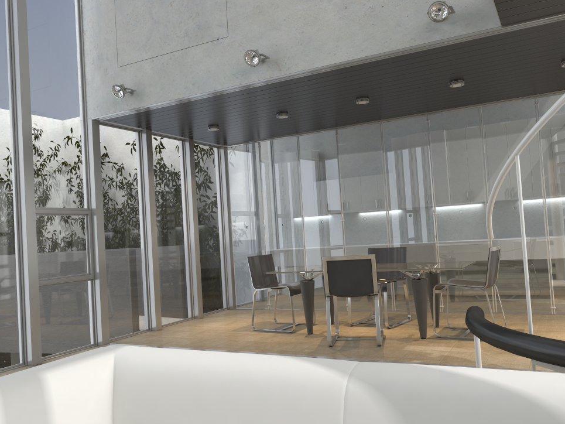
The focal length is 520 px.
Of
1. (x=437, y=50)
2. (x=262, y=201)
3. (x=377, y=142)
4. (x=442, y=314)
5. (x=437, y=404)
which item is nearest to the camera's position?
(x=437, y=404)

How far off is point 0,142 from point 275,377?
15.3ft

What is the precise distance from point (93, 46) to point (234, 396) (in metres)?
5.47

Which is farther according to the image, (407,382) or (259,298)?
(259,298)

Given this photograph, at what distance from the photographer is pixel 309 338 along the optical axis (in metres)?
5.80

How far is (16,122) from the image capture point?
5427 mm

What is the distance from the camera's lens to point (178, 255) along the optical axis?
7.58 m

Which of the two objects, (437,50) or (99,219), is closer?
(437,50)

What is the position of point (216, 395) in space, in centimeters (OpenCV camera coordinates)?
(-25, 68, 192)

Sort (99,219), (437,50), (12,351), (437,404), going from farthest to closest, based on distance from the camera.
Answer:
1. (99,219)
2. (12,351)
3. (437,50)
4. (437,404)

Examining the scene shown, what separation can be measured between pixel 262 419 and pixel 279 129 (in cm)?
601

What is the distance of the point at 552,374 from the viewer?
154 centimetres

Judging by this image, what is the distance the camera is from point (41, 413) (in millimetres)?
1897

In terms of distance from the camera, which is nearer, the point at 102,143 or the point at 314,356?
the point at 314,356

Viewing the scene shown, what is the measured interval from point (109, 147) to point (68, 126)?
625 mm

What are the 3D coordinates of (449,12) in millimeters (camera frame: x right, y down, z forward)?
(1308, -1562, 4065)

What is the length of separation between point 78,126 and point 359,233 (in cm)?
400

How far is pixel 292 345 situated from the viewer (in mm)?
5497

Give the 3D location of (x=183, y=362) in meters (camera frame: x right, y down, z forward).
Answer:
(-0.40, 0.60, 2.08)

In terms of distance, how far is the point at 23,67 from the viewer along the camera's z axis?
546cm

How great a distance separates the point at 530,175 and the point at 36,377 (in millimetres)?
6090

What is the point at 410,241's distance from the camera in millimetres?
7148

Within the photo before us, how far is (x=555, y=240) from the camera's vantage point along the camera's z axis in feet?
20.6
